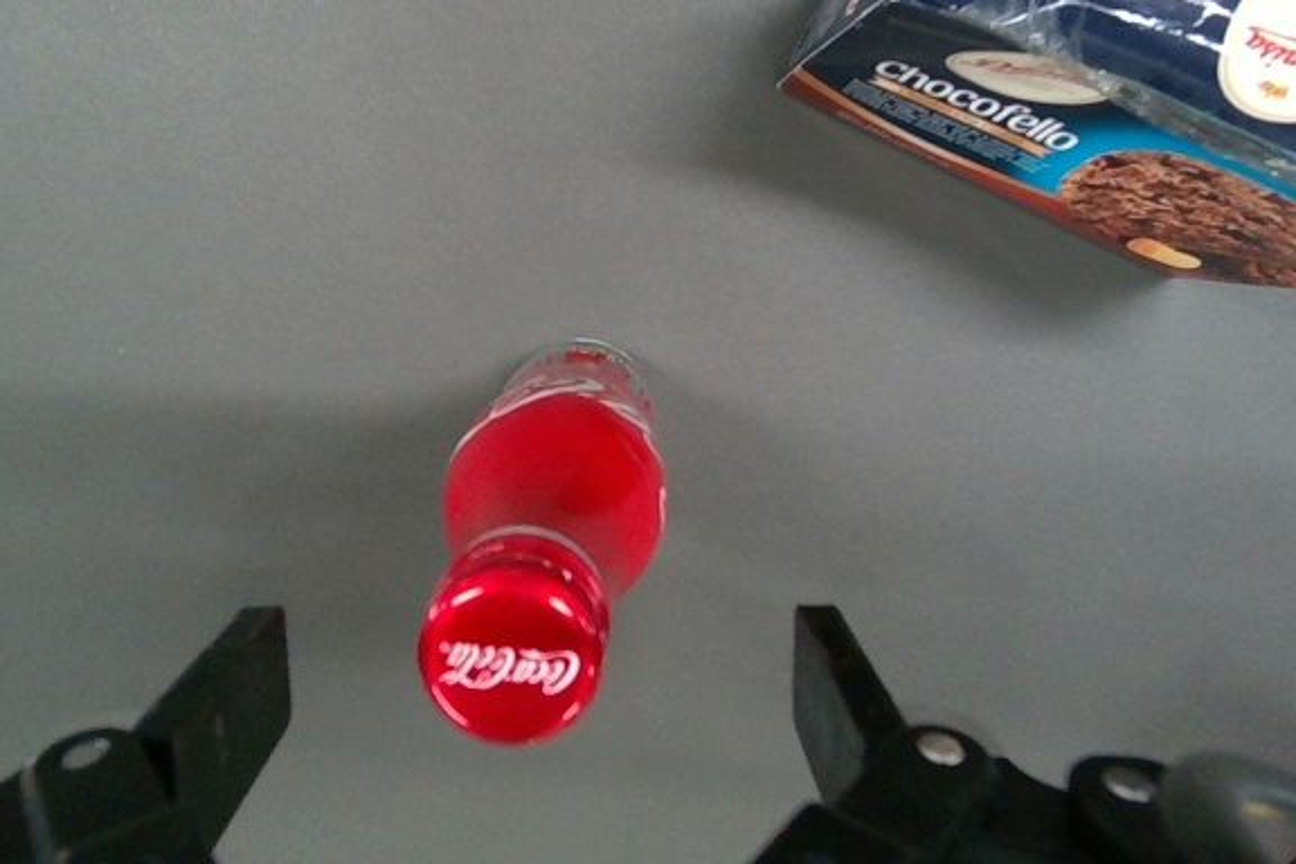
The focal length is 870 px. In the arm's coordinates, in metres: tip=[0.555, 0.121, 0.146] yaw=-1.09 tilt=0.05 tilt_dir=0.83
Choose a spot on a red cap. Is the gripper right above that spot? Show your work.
Red cap: at (514, 633)
Going straight down, the gripper lands at: (532, 622)
Offset right in the image ~ 0.000 m
Offset up in the image ~ 0.010 m
Image right, in the arm's axes = (cos(yaw), sin(yaw)) = (cos(-1.09), sin(-1.09)) = (0.462, -0.887)
Image up, in the arm's axes = (-sin(yaw), cos(yaw)) = (0.887, 0.462)
Move = offset right * image right + offset up * image up = 0.000 * (0.462, -0.887) + 0.010 * (0.887, 0.462) = (0.009, 0.005) m
Target = tip + move = (0.555, 0.121) + (0.009, 0.005) = (0.564, 0.126) m
Length of the move = sqrt(0.009**2 + 0.005**2) = 0.010 m
Lined up (within 0.02 m)? 0.010 < 0.02, so yes
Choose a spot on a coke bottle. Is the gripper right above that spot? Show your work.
Coke bottle: at (554, 502)
Going straight down, the gripper lands at: (532, 622)
Offset right in the image ~ 0.004 m
Offset up in the image ~ 0.018 m
Image right, in the arm's axes = (cos(yaw), sin(yaw)) = (cos(-1.09), sin(-1.09)) = (0.462, -0.887)
Image up, in the arm's axes = (-sin(yaw), cos(yaw)) = (0.887, 0.462)
Move = offset right * image right + offset up * image up = 0.004 * (0.462, -0.887) + 0.018 * (0.887, 0.462) = (0.018, 0.005) m
Target = tip + move = (0.555, 0.121) + (0.018, 0.005) = (0.573, 0.126) m
Length of the move = sqrt(0.018**2 + 0.005**2) = 0.019 m
Lined up (within 0.02 m)? 0.019 < 0.02, so yes
